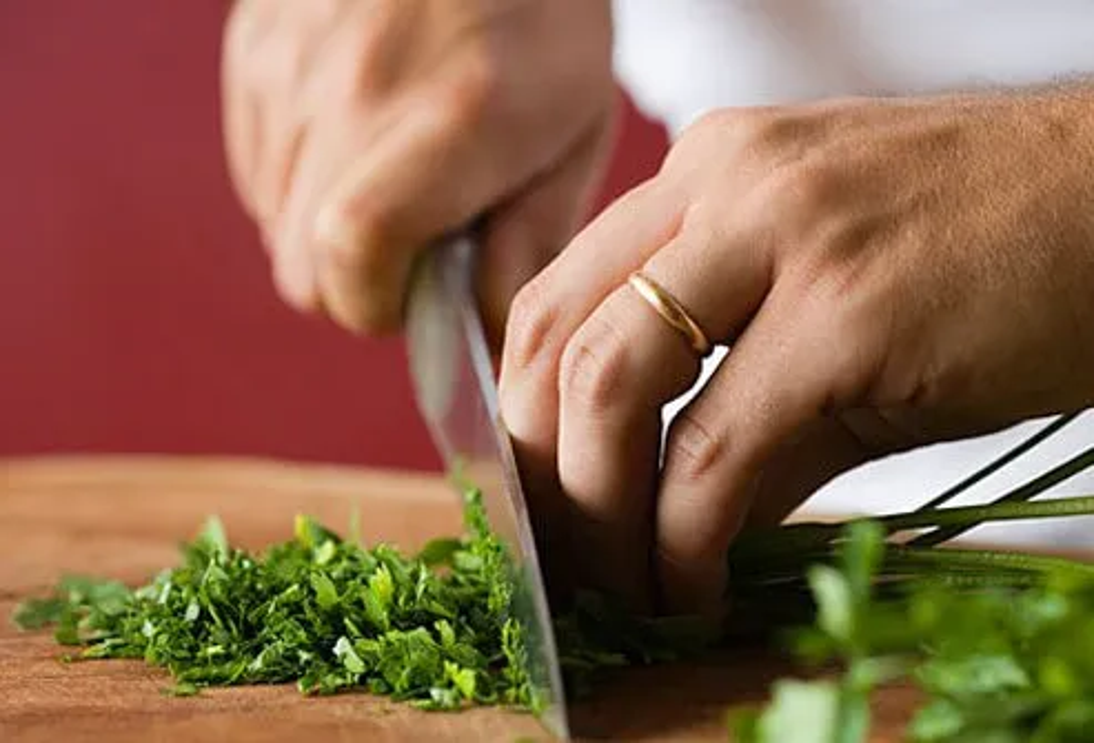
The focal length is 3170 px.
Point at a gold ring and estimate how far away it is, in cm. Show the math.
Location: (671, 311)
Edge pixels: (633, 273), (708, 351)
Size in the image = √((708 − 633)² + (351 − 273)²) = 108 px
Physical size ≈ 2.1 cm
Depth = focal length × physical size ÷ size in the image = 3170 × 2.1 ÷ 108 = 61.6 cm
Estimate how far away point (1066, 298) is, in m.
0.601
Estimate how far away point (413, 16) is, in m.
0.864
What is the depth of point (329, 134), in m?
0.870
